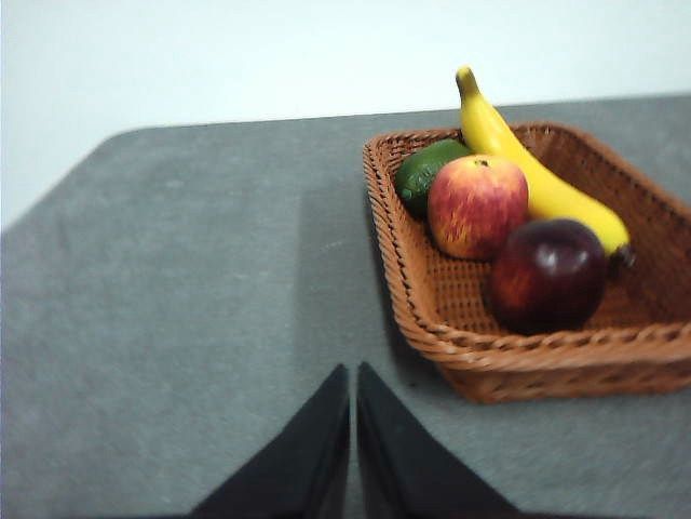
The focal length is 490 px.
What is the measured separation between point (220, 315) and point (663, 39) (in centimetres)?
72.5

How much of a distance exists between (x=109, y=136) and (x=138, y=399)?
50.3cm

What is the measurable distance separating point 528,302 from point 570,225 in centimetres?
5.0

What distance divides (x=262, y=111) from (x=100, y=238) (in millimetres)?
340

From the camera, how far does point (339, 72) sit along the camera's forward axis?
0.673m

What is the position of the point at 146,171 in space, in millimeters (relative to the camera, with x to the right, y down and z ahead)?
(-232, -99, 550)

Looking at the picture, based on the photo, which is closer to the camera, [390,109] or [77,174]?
[77,174]

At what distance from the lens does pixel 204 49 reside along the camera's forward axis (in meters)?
0.640

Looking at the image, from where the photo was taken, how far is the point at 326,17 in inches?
24.97

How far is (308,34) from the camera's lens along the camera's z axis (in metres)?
0.642

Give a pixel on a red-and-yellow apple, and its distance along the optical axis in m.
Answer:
(476,205), 0.323 m

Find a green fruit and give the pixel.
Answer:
(427, 174)

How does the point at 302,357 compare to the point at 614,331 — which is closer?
the point at 614,331

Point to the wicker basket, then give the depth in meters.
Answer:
(432, 324), 0.219 meters

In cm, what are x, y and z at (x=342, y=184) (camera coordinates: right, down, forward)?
(-1.1, -7.8, 50.5)

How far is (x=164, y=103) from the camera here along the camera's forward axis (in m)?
0.673

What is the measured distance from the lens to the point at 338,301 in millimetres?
341

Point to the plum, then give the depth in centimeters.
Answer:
[549, 275], 25.8 centimeters

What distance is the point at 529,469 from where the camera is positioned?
0.230m

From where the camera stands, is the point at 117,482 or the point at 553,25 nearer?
the point at 117,482

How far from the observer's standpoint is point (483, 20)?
653mm

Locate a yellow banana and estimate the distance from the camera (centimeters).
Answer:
[530,162], 38.6 centimeters
